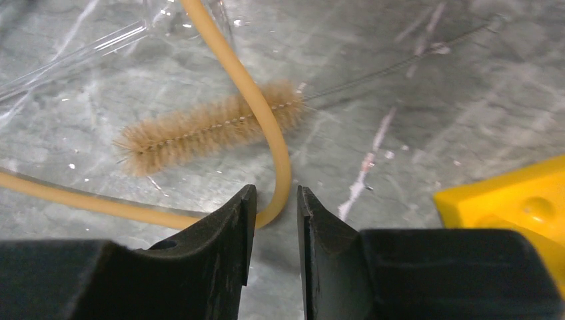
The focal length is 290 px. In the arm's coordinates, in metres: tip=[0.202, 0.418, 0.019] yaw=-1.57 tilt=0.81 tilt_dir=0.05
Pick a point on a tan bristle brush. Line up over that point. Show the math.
Tan bristle brush: at (207, 127)
Where the gripper would land: (277, 193)
Error right in the picture ≈ -0.038 m
Error up in the picture ≈ 0.034 m
Picture right, in the arm's axes = (cos(yaw), sin(yaw)) = (cos(-1.57), sin(-1.57)) = (0.001, -1.000)
Picture up, in the arm's axes = (-sin(yaw), cos(yaw)) = (1.000, 0.001)
Move = error right · picture right + error up · picture up = -0.038 · (0.001, -1.000) + 0.034 · (1.000, 0.001) = (0.034, 0.038) m
New position = tip + move = (0.202, 0.418) + (0.034, 0.038) = (0.236, 0.456) m
Distance to move = √(0.034² + 0.038²) = 0.051 m
Lined up before the move (within 0.02 m)? 0.051 ≥ 0.02, so no
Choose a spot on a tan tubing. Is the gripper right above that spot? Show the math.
Tan tubing: at (276, 153)
Where the gripper would land: (277, 193)
Error right in the picture ≈ 0.000 m
Error up in the picture ≈ 0.021 m
Picture right, in the arm's axes = (cos(yaw), sin(yaw)) = (cos(-1.57), sin(-1.57)) = (0.001, -1.000)
Picture up, in the arm's axes = (-sin(yaw), cos(yaw)) = (1.000, 0.001)
Move = error right · picture right + error up · picture up = 0.000 · (0.001, -1.000) + 0.021 · (1.000, 0.001) = (0.021, 0.000) m
New position = tip + move = (0.202, 0.418) + (0.021, 0.000) = (0.223, 0.418) m
Distance to move = √(0.021² + 0.000²) = 0.021 m
Lined up (within 0.02 m)? 0.021 ≥ 0.02, so no
